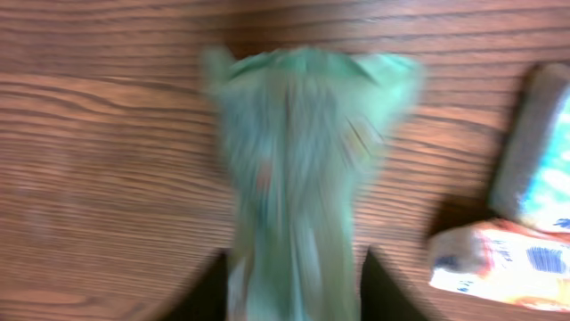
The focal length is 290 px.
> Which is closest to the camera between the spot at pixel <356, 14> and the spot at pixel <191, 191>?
the spot at pixel <356, 14>
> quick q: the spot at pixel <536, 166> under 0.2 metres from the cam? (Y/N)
Y
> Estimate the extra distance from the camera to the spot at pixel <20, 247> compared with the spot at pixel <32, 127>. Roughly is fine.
0.04 metres
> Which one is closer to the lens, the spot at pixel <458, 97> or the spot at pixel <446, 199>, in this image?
the spot at pixel <458, 97>
